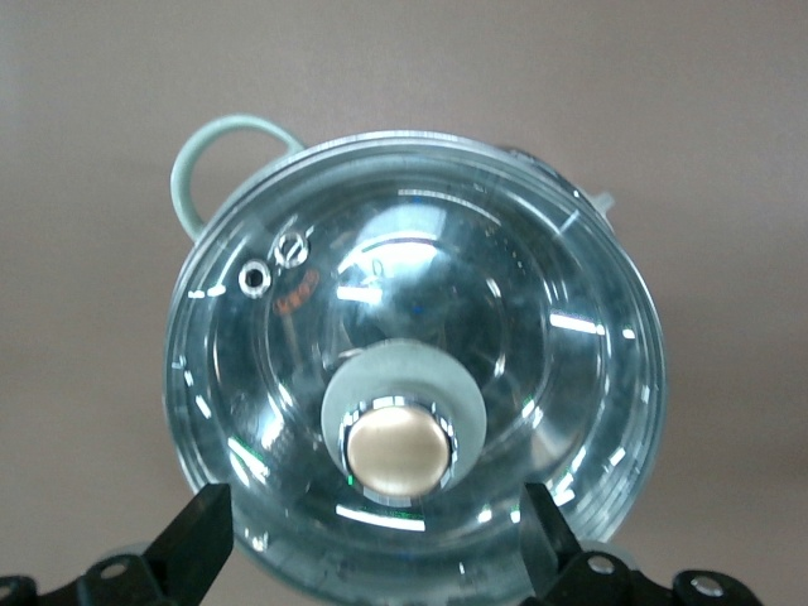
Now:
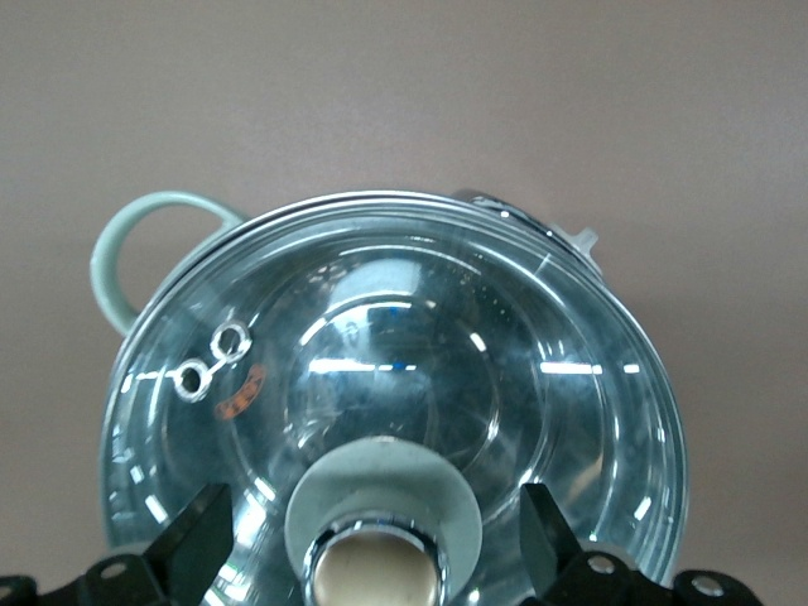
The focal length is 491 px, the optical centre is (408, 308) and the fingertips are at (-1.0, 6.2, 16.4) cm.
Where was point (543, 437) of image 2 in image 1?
[543, 382]
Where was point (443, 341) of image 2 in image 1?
[463, 284]
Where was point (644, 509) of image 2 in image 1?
[618, 457]
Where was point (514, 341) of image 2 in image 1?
[527, 293]
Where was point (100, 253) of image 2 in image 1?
[179, 165]
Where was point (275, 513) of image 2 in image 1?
[294, 419]
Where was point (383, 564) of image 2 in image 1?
[405, 437]
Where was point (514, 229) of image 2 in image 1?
[544, 180]
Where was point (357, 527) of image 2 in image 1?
[388, 403]
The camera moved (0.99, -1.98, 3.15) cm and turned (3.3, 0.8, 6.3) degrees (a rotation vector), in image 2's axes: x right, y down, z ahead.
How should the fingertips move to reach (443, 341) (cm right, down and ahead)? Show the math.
Same point in image 1: (463, 284)
Lens distortion: small
Without the rotation = (463, 284) rotated by (-3.3, -0.8, -6.3) degrees = (455, 307)
Shift in y = 307 - 341 = -34 px
Pixels from centre = 307 - 308 = -1 px
Depth = (focal length * move down - pixels from centre * move ahead) / shift = (491 * (-1.98) - (-1) * 3.15) / (-34) = (-972.18 - (-3.15)) / (-34) = -969.03 / (-34) = 28.5 cm
Right of the camera = (x - centre x) * depth / focal length = (443 - 408) * 28.5 / 491 = 2.0 cm
Down from the camera = (y - centre y) * depth / focal length = (341 - 308) * 28.5 / 491 = 1.9 cm
From the fingertips = (right, down, depth) - fingertips = (2.0, 1.9, 28.5) - (-1.0, 6.2, 16.4) = (3.0, -4.3, 12.1) cm
Between the fingers? no
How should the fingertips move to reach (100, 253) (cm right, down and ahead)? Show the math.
Same point in image 1: (179, 165)
Lens distortion: small
Without the rotation = (179, 165) rotated by (-3.3, -0.8, -6.3) degrees = (161, 220)
Shift in x = 161 - 100 = 61 px
Pixels from centre = 161 - 408 = -247 px
Depth = (focal length * move right - pixels from centre * move ahead) / shift = (491 * 0.99 - (-247) * 3.15) / 61 = (486.09 - (-778.05)) / 61 = 1264.14 / 61 = 20.7 cm
Right of the camera = (x - centre x) * depth / focal length = (100 - 408) * 20.7 / 491 = -13.0 cm
Down from the camera = (y - centre y) * depth / focal length = (253 - 308) * 20.7 / 491 = -2.3 cm
From the fingertips = (right, down, depth) - fingertips = (-13.0, -2.3, 20.7) - (-1.0, 6.2, 16.4) = (-12.0, -8.5, 4.3) cm
Between the fingers? no
